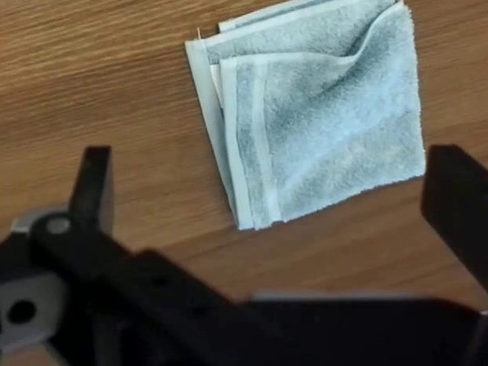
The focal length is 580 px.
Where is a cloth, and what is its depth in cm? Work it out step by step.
Location: (303, 69)
Edge pixels: (209, 134), (416, 73)
Size in the image = √((416 − 209)² + (134 − 73)²) = 216 px
Real size ≈ 18.6 cm
Distance = focal length × real size / size in the image = 580 × 18.6 / 216 = 49.9 cm
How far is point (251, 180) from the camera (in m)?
0.514
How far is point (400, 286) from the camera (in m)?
0.573
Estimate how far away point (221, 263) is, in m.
0.544
